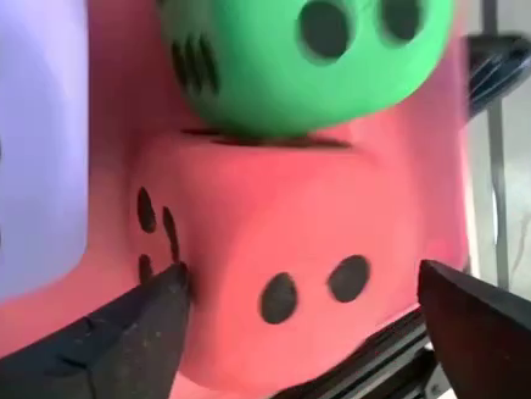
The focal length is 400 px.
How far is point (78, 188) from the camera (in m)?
0.091
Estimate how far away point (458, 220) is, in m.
0.189
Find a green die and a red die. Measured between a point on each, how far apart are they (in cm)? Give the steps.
Green die: pixel (302, 55), depth ≈ 10.5 cm
Red die: pixel (290, 264), depth ≈ 11.0 cm
Difference across the image ≈ 5.6 cm
Depth difference = 11.0 - 10.5 = 0.5 cm
Distance = √(difference across the image² + depth difference²) = √(5.6² + 0.5²) = 5.6 cm
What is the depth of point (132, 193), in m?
0.157
